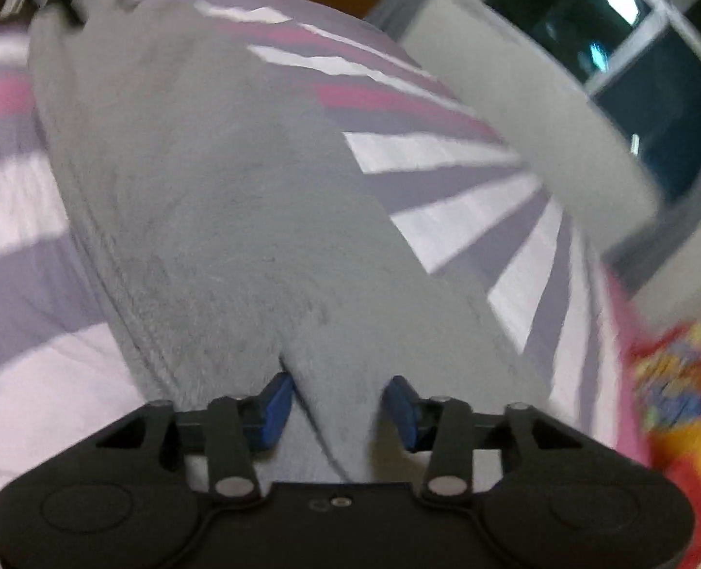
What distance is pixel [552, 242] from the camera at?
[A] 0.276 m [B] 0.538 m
[B] 0.538 m
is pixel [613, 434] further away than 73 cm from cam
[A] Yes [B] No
[B] No
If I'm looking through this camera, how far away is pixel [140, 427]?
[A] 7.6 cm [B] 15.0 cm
[A] 7.6 cm
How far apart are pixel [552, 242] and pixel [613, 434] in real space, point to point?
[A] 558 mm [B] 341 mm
[B] 341 mm
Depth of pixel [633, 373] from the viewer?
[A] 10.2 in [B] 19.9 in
[B] 19.9 in
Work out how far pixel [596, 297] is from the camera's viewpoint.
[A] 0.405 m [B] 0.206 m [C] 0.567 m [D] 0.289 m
[C] 0.567 m
